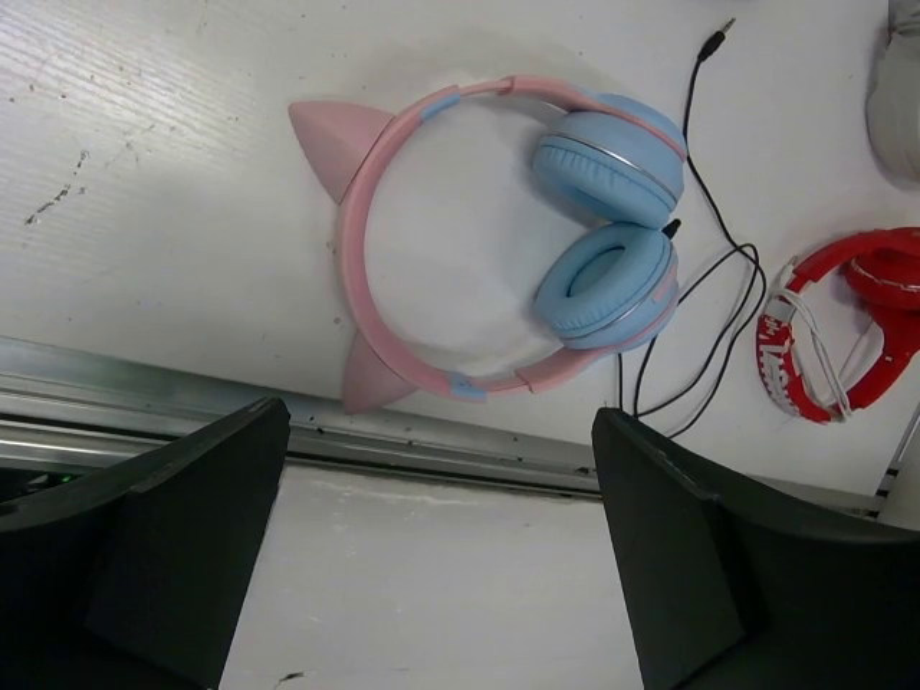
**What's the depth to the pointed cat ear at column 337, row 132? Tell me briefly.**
Estimated at 287 mm.

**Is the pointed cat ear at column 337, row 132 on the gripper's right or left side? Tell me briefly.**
My answer: left.

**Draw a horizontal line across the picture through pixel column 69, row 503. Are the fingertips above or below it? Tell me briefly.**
The fingertips appear above pixel column 69, row 503 in the picture.

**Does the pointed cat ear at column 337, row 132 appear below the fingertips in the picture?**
No.

